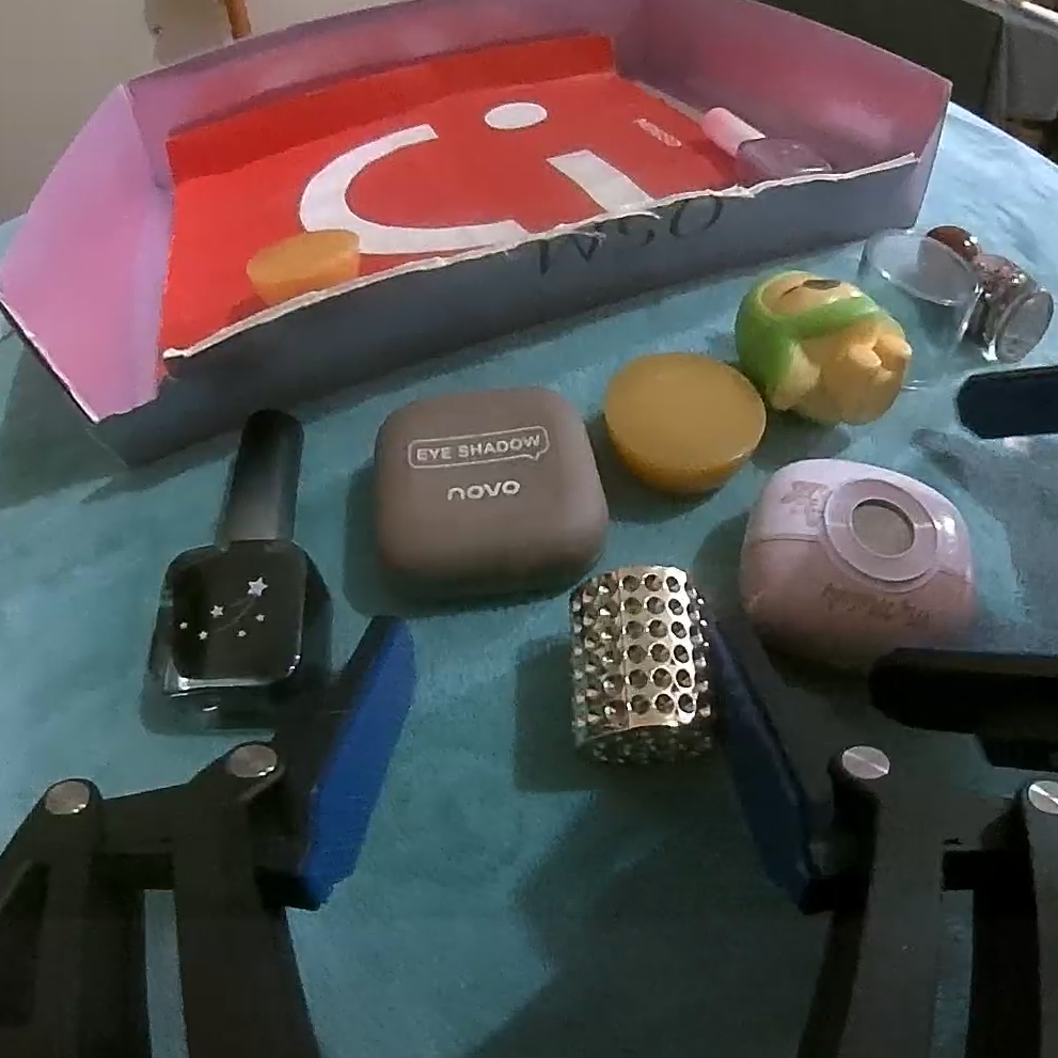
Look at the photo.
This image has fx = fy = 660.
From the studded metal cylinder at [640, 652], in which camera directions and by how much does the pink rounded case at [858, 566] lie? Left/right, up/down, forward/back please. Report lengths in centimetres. 4.1 cm right / 1.3 cm up / 0.5 cm forward
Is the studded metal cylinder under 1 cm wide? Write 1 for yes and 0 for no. 0
